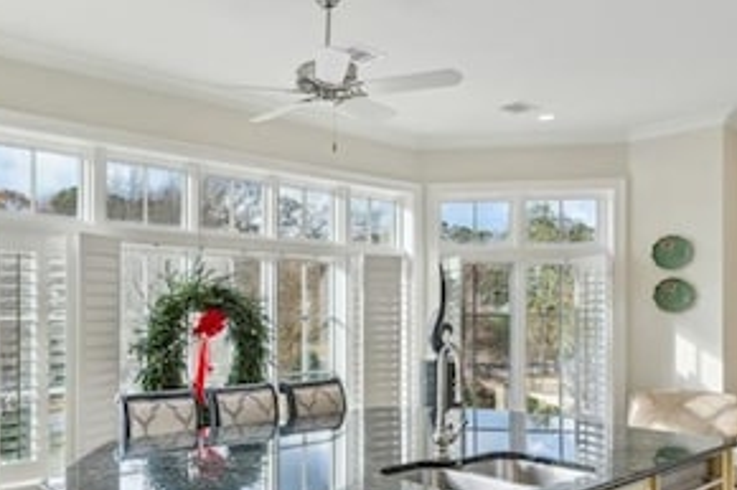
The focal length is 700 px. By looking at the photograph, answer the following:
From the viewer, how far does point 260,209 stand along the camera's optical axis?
5249 millimetres

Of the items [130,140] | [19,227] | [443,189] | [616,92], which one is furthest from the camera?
[443,189]

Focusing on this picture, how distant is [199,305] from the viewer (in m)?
4.16

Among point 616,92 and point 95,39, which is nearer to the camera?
point 95,39

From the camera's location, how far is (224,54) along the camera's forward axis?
412cm

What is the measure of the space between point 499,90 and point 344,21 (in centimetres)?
174

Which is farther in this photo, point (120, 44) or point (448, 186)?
point (448, 186)

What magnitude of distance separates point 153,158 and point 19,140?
3.03ft

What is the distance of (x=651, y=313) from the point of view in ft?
20.8

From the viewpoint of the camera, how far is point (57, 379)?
371 cm

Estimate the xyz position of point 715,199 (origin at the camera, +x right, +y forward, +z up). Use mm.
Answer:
(2506, 6117, 315)

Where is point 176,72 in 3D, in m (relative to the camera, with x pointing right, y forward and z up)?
(-1.23, 4.35, 1.09)

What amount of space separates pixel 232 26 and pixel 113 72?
0.94 meters

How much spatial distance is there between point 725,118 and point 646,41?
1.97m

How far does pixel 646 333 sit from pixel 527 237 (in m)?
1.20

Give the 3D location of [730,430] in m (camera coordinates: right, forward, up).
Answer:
(2.41, 5.52, -1.32)

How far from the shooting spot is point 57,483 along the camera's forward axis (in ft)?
6.63

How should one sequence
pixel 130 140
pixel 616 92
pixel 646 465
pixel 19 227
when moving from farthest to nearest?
pixel 616 92 > pixel 130 140 > pixel 19 227 > pixel 646 465

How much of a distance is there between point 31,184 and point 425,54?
2419mm

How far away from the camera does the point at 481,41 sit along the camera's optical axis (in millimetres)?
4248

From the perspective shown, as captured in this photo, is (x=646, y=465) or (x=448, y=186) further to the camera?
(x=448, y=186)

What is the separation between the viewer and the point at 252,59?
167 inches

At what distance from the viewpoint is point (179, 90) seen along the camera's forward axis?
458cm
